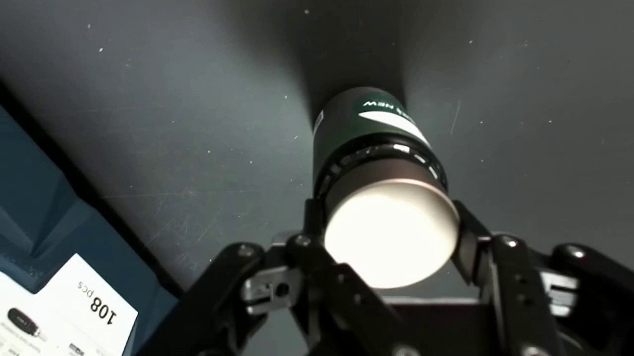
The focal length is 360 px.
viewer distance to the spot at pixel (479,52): 0.228 meters
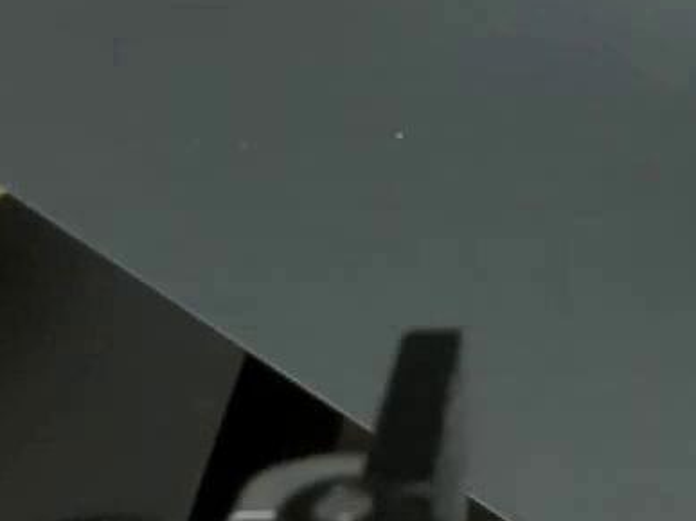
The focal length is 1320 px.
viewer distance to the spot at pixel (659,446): 0.389 meters
